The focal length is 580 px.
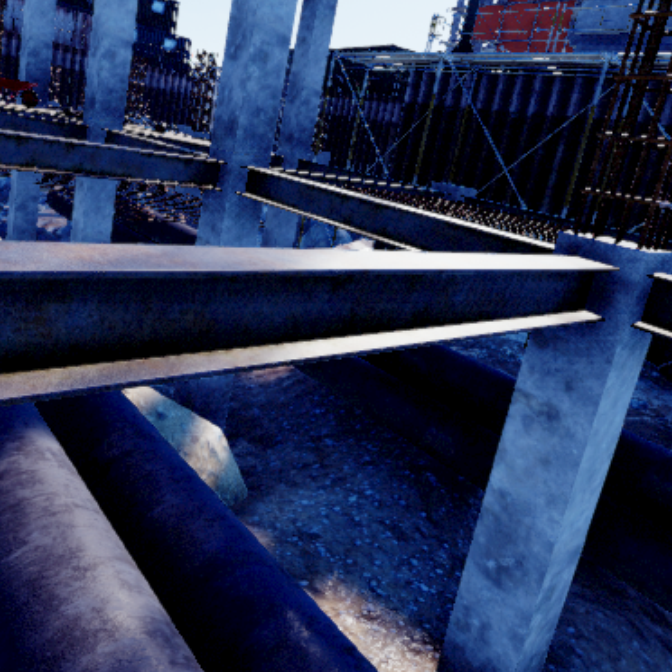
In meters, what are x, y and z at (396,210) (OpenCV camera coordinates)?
(0.58, -1.28, 5.73)

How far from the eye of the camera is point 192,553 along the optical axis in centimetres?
386

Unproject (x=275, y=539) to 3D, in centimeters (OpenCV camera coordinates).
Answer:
(-75, 234, 714)

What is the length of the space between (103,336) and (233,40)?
6.47 metres

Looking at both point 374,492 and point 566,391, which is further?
point 374,492

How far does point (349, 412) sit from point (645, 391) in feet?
19.6

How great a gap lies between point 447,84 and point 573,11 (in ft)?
186

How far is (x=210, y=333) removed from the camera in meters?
2.09

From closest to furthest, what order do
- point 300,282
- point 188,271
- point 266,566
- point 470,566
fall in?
point 188,271 < point 300,282 < point 266,566 < point 470,566

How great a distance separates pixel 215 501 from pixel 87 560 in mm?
1346

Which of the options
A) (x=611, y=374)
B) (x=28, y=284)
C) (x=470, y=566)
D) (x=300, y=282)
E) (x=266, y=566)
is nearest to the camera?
(x=28, y=284)

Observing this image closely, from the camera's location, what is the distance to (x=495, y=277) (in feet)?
10.9

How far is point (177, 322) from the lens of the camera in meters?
1.98

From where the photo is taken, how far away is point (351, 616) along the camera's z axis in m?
6.08

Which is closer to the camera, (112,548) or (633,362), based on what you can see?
(112,548)

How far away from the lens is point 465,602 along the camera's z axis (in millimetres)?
5283

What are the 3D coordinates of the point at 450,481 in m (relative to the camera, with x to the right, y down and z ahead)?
(1.50, 1.89, 8.28)

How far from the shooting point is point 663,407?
1129 cm

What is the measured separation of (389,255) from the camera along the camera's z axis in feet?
9.04

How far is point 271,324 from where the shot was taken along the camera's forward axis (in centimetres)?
228

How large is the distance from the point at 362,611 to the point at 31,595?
13.0 ft

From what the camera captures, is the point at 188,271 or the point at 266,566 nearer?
the point at 188,271

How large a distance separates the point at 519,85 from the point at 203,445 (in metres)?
11.9
